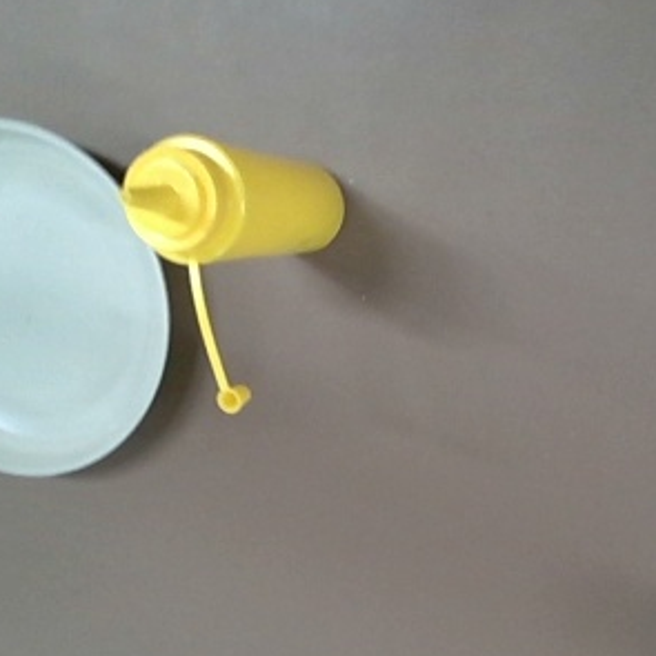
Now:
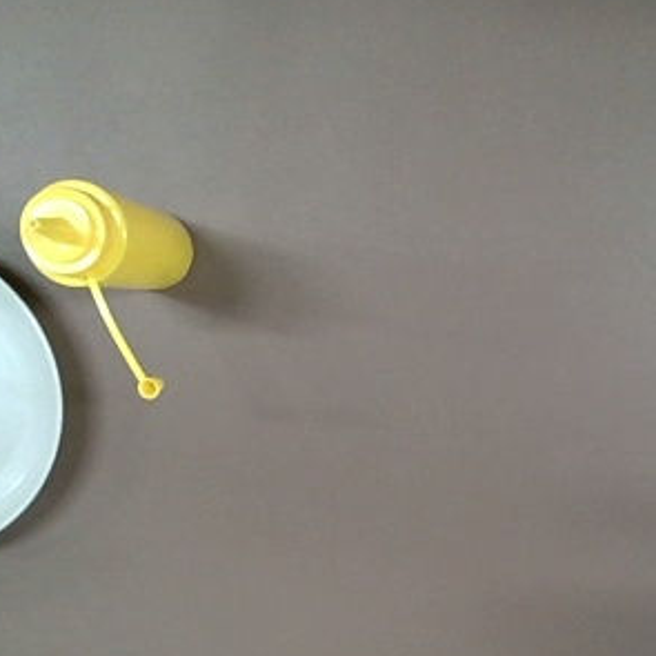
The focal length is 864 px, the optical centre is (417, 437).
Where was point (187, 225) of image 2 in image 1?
[344, 187]
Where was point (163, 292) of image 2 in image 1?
[300, 257]
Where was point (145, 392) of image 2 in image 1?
[225, 404]
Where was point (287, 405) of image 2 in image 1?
[407, 416]
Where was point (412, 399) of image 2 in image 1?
[549, 447]
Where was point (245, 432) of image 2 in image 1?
[354, 432]
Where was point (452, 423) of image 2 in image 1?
[588, 486]
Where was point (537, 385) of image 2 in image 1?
out of view
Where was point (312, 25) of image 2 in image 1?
out of view
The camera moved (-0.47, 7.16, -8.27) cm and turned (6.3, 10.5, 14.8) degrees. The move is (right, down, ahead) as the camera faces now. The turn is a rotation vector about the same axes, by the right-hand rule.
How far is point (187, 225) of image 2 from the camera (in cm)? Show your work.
Match in image 1: (344, 187)
Lens distortion: small
With the camera's turn undone = (344, 187) rotated by (-6.3, -10.5, -14.8) degrees = (134, 326)
Disparity in y = 326 − 225 = 101 px
Pixels from centre = 326 − 437 = -111 px
Depth = (focal length × move down − pixels from centre × move ahead) / disparity = (864 × 7.16 − (-111) × (-8.27)) / 101 = (6186.24 − 917.97) / 101 = 5268.27 / 101 = 52.2 cm
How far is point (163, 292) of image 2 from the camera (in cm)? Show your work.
Match in image 1: (300, 257)
Lens distortion: small
With the camera's turn undone = (300, 257) rotated by (-6.3, -10.5, -14.8) degrees = (105, 405)
Disparity in y = 405 − 292 = 113 px
Pixels from centre = 405 − 437 = -32 px
Depth = (focal length × move down − pixels from centre × move ahead) / disparity = (864 × 7.16 − (-32) × (-8.27)) / 113 = (6186.24 − 264.64) / 113 = 5921.6 / 113 = 52.4 cm
